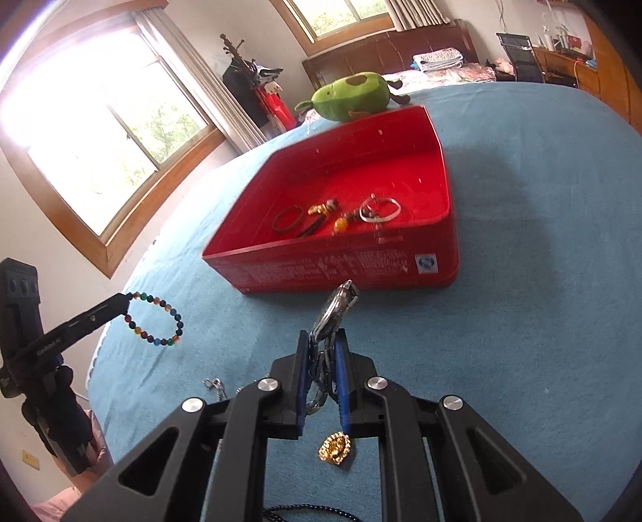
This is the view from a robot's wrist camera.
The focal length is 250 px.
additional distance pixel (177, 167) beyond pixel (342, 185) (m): 1.128
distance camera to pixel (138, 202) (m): 1.238
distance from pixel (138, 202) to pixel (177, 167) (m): 0.407
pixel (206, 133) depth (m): 1.704
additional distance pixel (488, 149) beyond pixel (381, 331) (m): 0.054
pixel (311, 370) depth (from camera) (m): 0.109
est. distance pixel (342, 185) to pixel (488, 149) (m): 0.214
